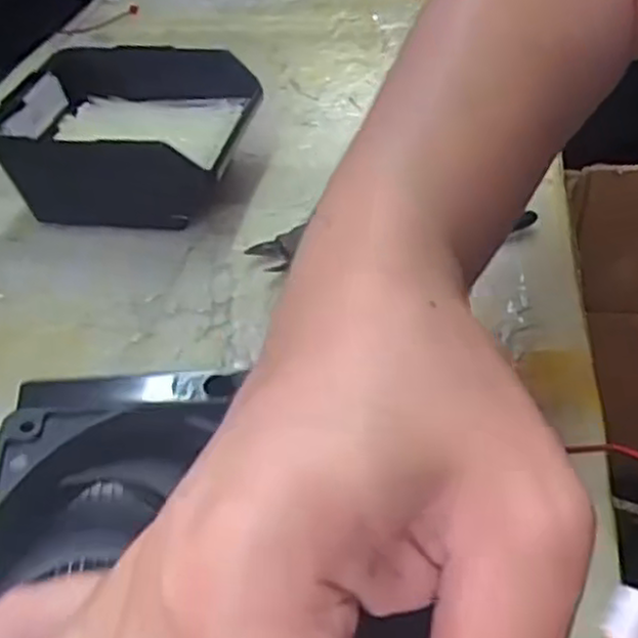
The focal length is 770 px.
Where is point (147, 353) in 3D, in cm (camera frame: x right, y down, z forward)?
(-8.2, 1.7, 36.7)

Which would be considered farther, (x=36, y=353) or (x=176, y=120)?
(x=176, y=120)

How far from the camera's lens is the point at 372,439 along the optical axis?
0.413 ft

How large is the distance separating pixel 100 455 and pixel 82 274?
22.1cm

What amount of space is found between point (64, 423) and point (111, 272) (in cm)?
20.7

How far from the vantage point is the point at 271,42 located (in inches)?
24.96

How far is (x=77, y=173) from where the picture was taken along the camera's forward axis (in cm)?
41.5

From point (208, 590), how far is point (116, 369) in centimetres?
26.6

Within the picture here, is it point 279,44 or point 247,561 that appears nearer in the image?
point 247,561

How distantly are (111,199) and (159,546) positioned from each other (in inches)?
13.20

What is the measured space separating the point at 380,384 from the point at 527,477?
29mm

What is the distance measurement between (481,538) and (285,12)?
0.632 meters

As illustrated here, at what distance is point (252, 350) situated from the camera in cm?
36.5

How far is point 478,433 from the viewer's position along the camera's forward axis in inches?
5.21

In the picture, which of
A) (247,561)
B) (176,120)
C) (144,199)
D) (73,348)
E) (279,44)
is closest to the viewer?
(247,561)

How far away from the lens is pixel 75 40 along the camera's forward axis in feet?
2.188

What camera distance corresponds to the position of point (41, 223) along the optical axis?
0.447 metres

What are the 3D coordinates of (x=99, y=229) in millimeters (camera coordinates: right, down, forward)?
(-126, -51, 440)

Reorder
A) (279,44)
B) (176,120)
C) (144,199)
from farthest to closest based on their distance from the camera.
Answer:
(279,44)
(176,120)
(144,199)

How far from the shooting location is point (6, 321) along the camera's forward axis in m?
0.389

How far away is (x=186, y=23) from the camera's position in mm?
677

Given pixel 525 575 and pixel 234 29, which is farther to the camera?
pixel 234 29

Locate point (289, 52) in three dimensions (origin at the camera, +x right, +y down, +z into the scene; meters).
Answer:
(-0.024, -0.213, 0.616)
